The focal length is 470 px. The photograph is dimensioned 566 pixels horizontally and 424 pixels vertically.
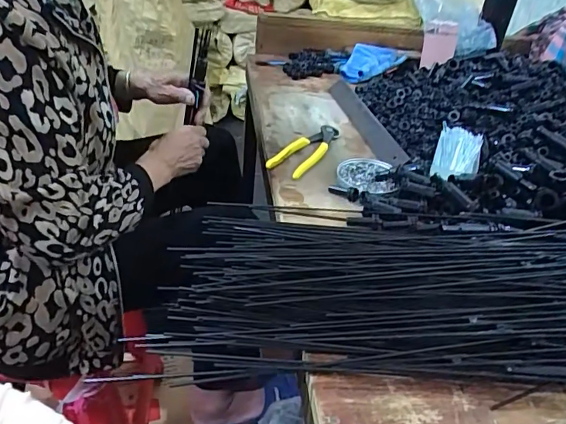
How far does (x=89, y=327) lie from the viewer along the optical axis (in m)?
0.67

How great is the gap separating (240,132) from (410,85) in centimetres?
150.4

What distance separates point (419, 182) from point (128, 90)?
1.746 feet

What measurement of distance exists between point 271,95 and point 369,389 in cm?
59.0

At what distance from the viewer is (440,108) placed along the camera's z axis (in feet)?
2.53

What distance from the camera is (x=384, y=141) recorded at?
0.75 m

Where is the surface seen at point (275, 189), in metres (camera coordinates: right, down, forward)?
(-0.010, -0.029, 0.620)

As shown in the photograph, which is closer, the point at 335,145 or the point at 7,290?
the point at 7,290

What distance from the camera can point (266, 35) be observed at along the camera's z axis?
0.99 metres

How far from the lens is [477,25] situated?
3.193 ft

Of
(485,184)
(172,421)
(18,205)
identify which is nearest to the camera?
(18,205)

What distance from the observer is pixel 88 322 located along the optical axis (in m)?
0.66

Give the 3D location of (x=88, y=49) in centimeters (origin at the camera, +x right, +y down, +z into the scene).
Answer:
(-24.2, -20.1, 59.1)

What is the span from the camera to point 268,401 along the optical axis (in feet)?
3.02

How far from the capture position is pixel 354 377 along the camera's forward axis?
389mm

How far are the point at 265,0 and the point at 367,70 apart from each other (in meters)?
1.31

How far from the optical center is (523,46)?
3.529 feet

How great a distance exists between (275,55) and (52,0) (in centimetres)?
58.2

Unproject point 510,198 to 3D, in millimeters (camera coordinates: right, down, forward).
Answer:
(270, -16, 564)

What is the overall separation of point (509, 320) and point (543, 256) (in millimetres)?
92

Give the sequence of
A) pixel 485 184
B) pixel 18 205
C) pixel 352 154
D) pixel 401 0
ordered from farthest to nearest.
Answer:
pixel 401 0 → pixel 352 154 → pixel 485 184 → pixel 18 205

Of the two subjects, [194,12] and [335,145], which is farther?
[194,12]

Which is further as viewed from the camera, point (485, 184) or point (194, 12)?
point (194, 12)
